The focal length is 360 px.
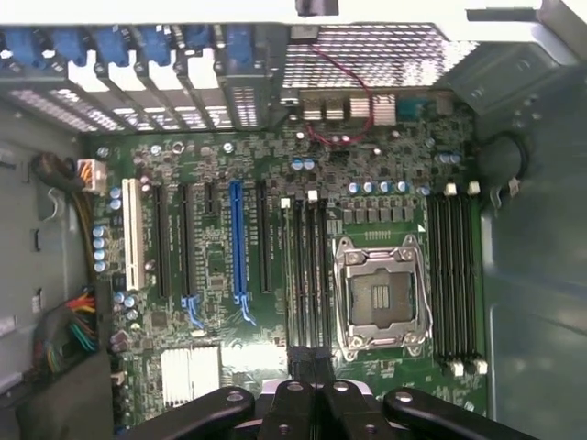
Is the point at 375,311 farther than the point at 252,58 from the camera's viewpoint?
Yes

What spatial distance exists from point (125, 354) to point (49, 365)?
0.251 feet

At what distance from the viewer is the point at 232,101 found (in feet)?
0.75

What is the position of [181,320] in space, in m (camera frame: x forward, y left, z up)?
(0.296, 0.092, -0.079)

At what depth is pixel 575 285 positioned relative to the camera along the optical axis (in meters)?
0.22

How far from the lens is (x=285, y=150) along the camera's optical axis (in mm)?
305

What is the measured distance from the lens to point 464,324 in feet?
1.02

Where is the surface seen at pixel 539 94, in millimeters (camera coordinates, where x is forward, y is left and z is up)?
(219, -152, 79)

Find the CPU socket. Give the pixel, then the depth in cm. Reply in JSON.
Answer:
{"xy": [381, 293], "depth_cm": 30.6}

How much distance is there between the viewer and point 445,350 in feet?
1.01

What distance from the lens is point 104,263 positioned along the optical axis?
28.6 centimetres

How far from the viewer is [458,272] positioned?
1.016 feet

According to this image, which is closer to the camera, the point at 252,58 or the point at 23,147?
the point at 252,58

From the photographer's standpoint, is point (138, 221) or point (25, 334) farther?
point (138, 221)

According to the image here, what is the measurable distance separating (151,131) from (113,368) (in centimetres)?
19.5

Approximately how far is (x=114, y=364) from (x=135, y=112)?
0.652ft

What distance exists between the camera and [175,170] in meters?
0.30

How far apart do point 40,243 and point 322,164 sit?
0.703 feet
